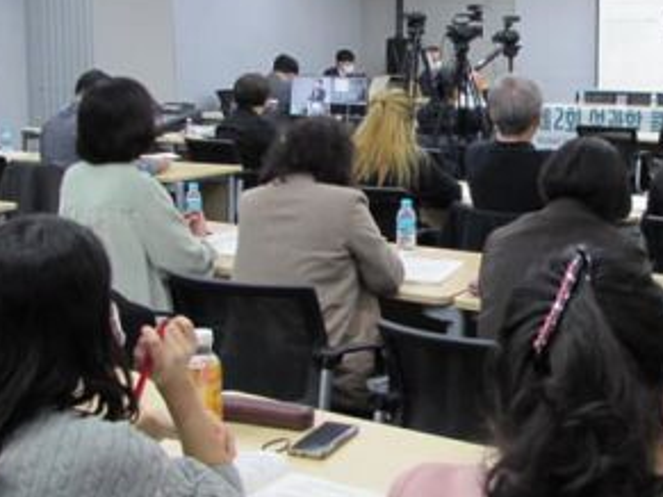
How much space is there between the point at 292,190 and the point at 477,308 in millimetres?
663

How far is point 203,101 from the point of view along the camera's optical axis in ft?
40.6

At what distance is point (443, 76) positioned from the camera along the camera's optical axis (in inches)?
303

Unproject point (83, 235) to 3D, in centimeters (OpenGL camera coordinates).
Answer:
(-34, 2, -161)

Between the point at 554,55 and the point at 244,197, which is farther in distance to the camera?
the point at 554,55

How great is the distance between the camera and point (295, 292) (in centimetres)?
307

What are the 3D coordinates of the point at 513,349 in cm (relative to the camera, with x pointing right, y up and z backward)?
(18, -10, -116)

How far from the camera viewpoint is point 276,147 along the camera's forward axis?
11.2ft

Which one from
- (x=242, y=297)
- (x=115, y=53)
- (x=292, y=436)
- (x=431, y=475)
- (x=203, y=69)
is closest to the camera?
(x=431, y=475)

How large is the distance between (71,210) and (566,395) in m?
2.65

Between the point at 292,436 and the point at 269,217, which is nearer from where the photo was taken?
the point at 292,436

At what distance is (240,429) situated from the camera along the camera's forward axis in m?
2.28

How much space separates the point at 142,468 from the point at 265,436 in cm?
69

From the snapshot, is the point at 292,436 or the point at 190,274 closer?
the point at 292,436

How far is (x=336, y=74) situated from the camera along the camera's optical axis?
11.4 meters

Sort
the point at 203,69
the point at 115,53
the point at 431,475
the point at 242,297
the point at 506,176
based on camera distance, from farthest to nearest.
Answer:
1. the point at 203,69
2. the point at 115,53
3. the point at 506,176
4. the point at 242,297
5. the point at 431,475

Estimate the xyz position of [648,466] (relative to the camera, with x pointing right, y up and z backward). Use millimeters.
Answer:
(294, -203, -1057)

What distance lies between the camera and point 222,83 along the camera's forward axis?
12530mm

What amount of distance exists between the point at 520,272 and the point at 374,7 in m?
11.9

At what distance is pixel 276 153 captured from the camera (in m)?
3.40

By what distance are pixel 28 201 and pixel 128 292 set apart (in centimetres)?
247

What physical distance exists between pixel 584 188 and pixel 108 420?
1.54 meters

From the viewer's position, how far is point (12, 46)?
10.3 metres
